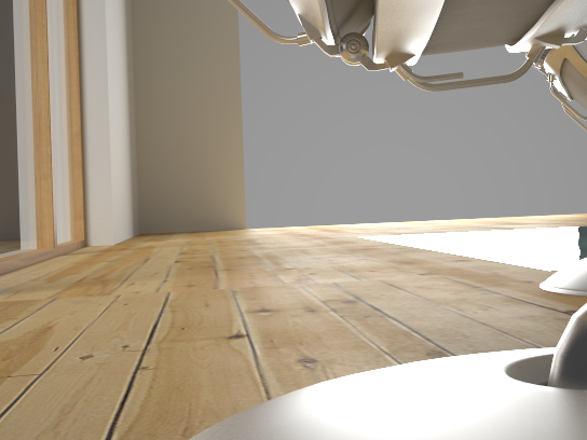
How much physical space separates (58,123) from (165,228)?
9.20ft

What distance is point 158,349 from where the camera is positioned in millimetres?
1111

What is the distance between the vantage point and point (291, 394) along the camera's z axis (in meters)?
0.57

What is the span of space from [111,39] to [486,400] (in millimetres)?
4817

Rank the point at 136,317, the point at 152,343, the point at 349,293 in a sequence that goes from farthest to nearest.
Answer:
the point at 349,293, the point at 136,317, the point at 152,343

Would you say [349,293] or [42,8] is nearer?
[349,293]

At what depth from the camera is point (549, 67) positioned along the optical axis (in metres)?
1.42

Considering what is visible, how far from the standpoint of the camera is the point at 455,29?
579 millimetres

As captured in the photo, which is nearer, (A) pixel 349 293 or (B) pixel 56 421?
(B) pixel 56 421

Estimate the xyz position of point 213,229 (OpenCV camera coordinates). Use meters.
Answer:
(-0.56, 0.06, 6.89)

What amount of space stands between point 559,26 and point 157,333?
0.81 meters

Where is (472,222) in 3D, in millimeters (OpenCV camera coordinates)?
(1133, 19, 6003)

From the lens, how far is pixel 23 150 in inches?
128

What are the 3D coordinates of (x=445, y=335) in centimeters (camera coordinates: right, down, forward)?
(17, 13, 110)

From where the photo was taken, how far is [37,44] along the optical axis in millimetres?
3598

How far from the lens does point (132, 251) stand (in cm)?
386

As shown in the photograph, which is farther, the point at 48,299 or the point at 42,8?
the point at 42,8

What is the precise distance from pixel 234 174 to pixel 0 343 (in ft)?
18.6

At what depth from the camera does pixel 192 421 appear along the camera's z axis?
0.73 m

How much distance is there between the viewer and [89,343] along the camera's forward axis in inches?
47.2

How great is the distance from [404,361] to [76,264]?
227 cm

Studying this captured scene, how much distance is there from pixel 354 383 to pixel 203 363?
47 centimetres

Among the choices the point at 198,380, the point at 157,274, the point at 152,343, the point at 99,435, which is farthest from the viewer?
the point at 157,274
